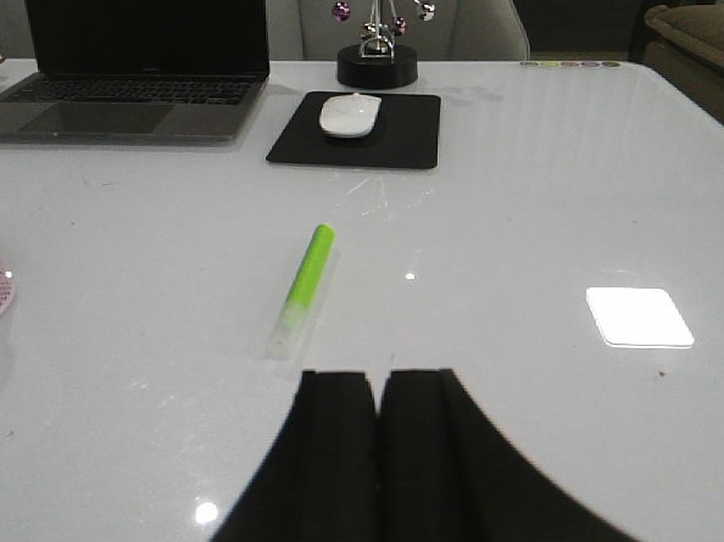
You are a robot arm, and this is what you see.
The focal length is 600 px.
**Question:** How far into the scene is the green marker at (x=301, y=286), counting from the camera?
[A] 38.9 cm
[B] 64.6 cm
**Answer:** A

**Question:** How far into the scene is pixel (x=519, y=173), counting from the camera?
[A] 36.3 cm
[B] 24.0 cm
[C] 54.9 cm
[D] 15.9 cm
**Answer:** C

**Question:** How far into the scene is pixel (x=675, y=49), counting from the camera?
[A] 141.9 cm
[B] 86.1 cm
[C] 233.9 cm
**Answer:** A

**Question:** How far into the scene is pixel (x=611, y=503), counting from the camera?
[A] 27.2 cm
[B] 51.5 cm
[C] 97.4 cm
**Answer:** A

